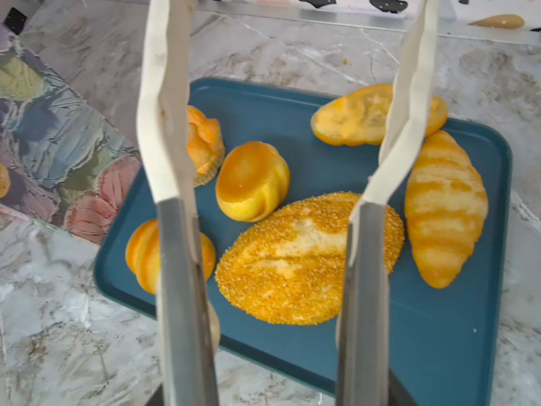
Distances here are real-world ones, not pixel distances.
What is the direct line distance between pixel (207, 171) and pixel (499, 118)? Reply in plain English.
About 31.4 cm, straight-line.

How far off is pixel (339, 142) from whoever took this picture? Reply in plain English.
Approximately 36.0 cm.

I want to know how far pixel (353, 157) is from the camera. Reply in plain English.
Its depth is about 37.1 cm.

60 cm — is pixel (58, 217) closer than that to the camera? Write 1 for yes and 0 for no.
1

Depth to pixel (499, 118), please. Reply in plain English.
About 36.1 cm.

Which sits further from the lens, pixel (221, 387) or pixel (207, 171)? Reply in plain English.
Pixel (207, 171) is farther.

